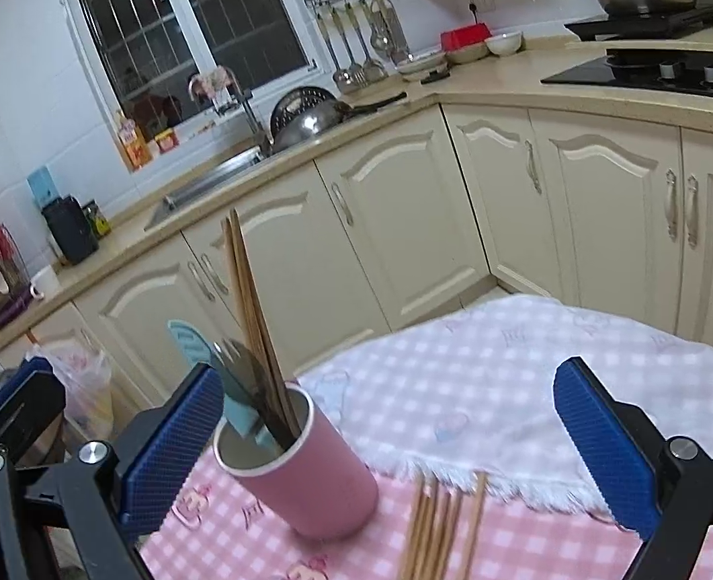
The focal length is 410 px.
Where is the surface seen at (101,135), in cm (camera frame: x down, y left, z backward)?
(-58.4, 104.9, -136.3)

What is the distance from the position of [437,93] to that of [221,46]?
38.23 inches

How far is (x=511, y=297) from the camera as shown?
0.43 metres

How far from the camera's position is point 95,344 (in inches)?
43.88

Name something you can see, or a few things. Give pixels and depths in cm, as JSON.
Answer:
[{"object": "small table", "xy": [521, 364], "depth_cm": 35.0}, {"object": "dark metal spoon", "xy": [239, 371], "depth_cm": 27.9}, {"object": "light-blue utensil", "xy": [199, 350], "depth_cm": 29.1}]

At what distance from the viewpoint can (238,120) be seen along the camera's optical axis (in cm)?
154.3

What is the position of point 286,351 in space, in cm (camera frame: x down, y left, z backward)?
(20.6, 23.3, -136.2)

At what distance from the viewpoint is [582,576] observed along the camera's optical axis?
0.613 feet

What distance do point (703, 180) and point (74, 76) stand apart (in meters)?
1.99

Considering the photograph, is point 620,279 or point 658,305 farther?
point 620,279

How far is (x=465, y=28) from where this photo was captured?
1425 mm

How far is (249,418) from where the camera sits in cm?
29.2

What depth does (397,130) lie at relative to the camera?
1176 mm

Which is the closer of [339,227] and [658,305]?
[658,305]

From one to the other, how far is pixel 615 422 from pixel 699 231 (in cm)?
72.8

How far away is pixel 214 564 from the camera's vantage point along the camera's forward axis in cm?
29.5

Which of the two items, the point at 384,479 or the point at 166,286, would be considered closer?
the point at 384,479

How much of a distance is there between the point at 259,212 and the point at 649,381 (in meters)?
1.06
